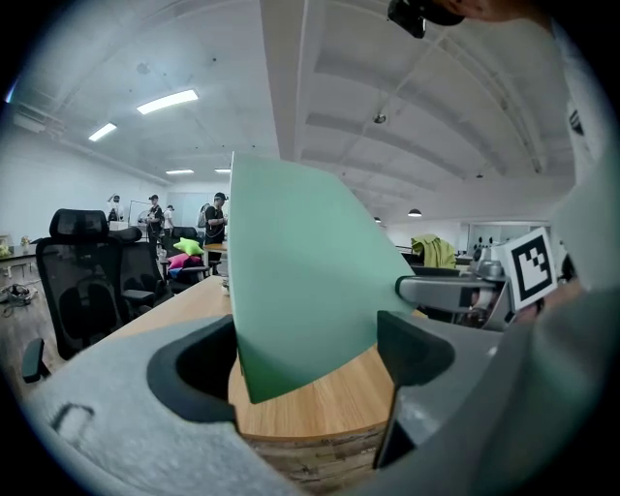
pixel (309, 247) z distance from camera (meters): 0.123
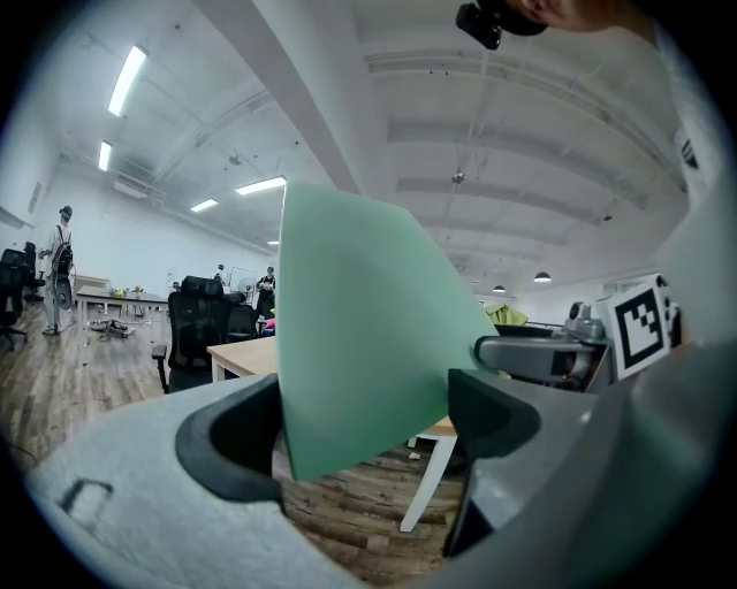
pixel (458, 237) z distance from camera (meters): 5.073
